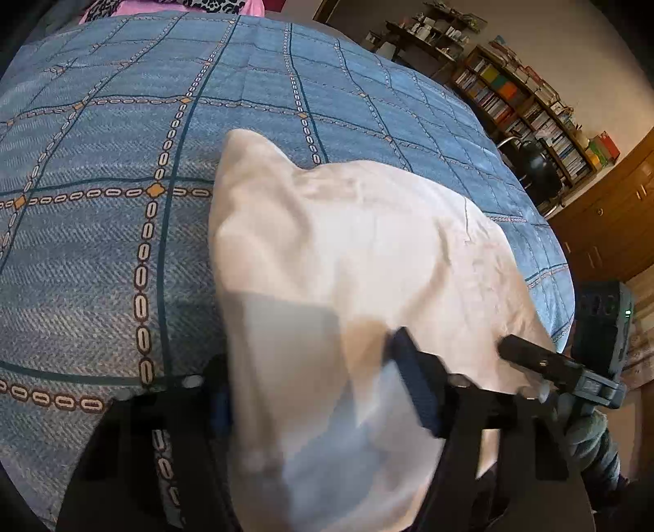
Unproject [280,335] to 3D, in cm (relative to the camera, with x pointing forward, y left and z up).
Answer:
(9.4, 1.7, -2.6)

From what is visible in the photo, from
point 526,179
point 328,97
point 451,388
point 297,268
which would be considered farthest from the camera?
point 526,179

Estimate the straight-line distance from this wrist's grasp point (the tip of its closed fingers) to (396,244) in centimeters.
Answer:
6.6

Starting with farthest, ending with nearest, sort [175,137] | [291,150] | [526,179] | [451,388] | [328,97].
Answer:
[526,179], [328,97], [291,150], [175,137], [451,388]

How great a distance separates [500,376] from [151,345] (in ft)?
0.718

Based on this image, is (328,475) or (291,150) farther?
(291,150)

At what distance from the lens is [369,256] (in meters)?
0.129

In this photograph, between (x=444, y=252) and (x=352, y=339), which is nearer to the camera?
(x=352, y=339)

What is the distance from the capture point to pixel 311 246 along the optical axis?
0.370ft

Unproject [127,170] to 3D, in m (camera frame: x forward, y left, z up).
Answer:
(0.127, 0.139, 0.069)

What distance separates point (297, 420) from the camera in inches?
3.31

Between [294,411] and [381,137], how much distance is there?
32.1 centimetres

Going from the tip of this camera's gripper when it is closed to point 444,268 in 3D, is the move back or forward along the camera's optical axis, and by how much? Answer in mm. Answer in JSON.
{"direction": "forward", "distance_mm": 23}

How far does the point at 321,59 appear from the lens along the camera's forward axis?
0.382m

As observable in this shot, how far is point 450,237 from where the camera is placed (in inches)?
6.61

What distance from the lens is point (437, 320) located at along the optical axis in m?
0.135

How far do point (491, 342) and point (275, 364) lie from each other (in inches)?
5.96

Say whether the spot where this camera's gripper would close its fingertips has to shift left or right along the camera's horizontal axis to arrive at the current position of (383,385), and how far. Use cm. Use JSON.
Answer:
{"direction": "right", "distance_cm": 2.9}

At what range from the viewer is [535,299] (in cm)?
27.8

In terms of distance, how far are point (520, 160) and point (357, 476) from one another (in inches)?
82.30

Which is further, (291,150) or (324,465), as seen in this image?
(291,150)

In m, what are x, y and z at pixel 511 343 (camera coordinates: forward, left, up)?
(0.140, -0.137, -0.055)

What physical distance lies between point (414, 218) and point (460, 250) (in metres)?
0.047

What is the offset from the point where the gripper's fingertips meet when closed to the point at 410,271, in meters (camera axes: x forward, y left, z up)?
(0.009, -0.051, 0.033)

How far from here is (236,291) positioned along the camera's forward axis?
0.093m

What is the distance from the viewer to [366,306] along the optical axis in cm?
11.8

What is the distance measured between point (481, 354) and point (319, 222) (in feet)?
0.451
